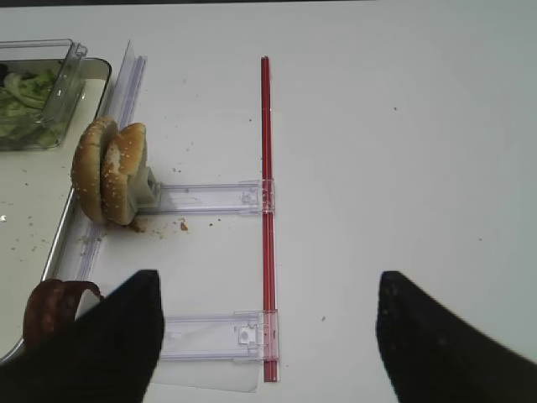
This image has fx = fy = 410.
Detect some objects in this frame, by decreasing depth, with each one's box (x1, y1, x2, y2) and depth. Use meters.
- clear plastic container: [0, 39, 87, 151]; 0.497 m
- green lettuce: [4, 70, 56, 109]; 0.482 m
- metal tray: [0, 59, 112, 363]; 0.407 m
- brown round bun: [101, 123, 155, 225]; 0.335 m
- brown round bun: [71, 117, 118, 223]; 0.331 m
- red plastic strip: [261, 56, 278, 382]; 0.316 m
- brown round bun: [23, 279, 103, 348]; 0.280 m

